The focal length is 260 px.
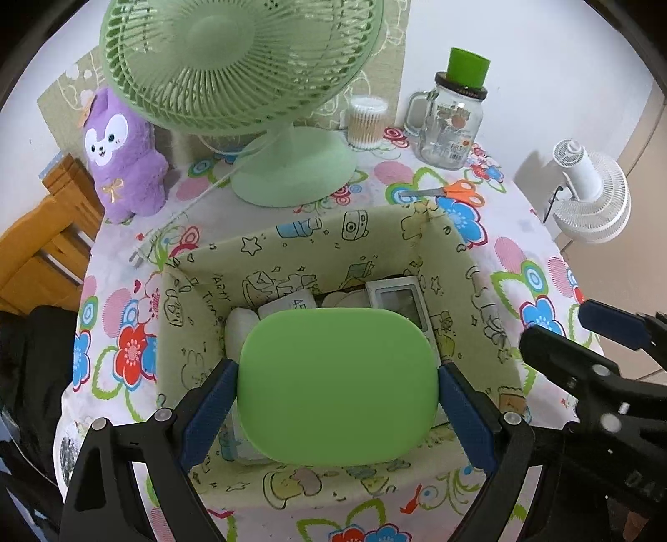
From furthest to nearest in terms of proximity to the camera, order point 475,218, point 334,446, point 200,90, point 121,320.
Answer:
point 475,218 > point 121,320 > point 200,90 > point 334,446

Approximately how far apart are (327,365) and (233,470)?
10.8cm

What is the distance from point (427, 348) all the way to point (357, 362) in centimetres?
3.3

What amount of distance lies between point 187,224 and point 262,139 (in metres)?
0.17

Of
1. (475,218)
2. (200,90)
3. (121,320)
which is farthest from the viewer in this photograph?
(475,218)

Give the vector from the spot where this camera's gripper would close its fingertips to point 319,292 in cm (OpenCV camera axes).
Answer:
(-1.4, -3.3, 7.9)

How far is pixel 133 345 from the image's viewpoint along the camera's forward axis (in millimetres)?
211

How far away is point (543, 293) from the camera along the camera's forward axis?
23.9cm

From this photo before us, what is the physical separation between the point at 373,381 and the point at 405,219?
0.350 ft

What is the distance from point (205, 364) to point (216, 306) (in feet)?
0.17

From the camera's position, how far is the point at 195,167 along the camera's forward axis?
0.34 meters

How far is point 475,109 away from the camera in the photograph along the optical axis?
0.757ft

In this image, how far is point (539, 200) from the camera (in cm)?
68.7

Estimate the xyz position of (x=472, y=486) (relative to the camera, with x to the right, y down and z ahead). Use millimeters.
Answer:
(123, 176, 156)

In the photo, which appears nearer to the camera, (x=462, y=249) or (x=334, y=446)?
(x=334, y=446)

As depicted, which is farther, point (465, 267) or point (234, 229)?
point (234, 229)

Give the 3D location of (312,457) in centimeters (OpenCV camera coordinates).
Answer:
(-1.0, 7.0, 9.0)

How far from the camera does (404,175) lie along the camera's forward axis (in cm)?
31.6

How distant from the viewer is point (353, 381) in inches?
4.05

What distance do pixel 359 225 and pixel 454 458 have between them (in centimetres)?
14.2

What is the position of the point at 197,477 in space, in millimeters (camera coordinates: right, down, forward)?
(-77, 104, 99)

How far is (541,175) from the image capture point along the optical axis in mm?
571

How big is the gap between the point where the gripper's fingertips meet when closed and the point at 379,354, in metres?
0.03

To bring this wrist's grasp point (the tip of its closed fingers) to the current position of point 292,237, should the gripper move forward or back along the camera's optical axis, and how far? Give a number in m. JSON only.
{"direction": "forward", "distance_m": 0.021}

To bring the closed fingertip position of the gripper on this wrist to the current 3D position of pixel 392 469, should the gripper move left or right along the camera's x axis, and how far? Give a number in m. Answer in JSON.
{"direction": "right", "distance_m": 0.027}

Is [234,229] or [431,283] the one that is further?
[234,229]

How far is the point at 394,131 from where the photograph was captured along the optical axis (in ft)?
1.23
